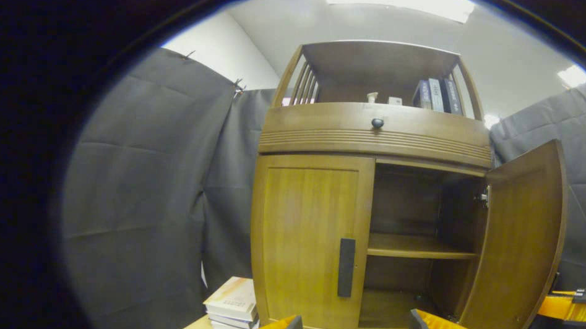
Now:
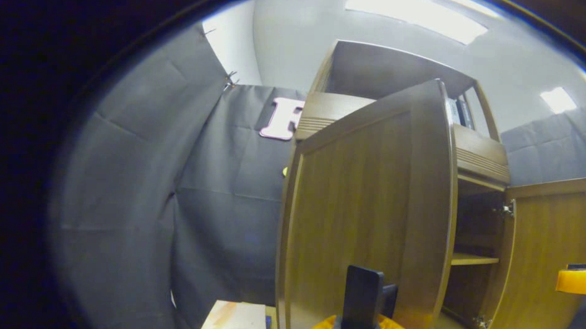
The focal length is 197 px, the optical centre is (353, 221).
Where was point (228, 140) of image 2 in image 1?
[243, 142]
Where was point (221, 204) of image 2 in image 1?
[241, 198]
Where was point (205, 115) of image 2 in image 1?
[220, 122]
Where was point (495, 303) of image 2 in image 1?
[466, 303]
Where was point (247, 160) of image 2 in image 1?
hidden
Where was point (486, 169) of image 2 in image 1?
[457, 154]
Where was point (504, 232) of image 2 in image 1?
[480, 223]
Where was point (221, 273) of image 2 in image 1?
[242, 255]
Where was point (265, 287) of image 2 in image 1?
hidden
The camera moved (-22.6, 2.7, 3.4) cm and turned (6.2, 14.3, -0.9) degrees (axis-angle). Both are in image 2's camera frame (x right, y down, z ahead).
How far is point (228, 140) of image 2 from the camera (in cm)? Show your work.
Match in image 1: (243, 142)
Lens distortion: too large to triangulate
Depth ≈ 77.7 cm
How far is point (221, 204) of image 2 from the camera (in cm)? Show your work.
Match in image 1: (241, 198)
Lens distortion: too large to triangulate
Depth ≈ 73.0 cm
